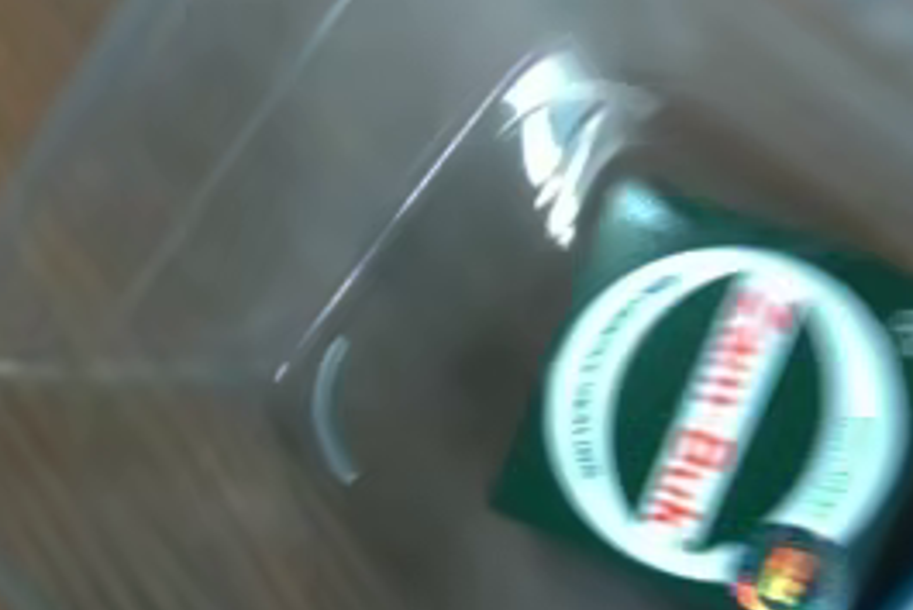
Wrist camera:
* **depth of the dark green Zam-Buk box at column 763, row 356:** 0.186 m
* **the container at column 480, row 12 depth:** 0.239 m
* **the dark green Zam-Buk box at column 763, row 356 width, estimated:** 0.061 m
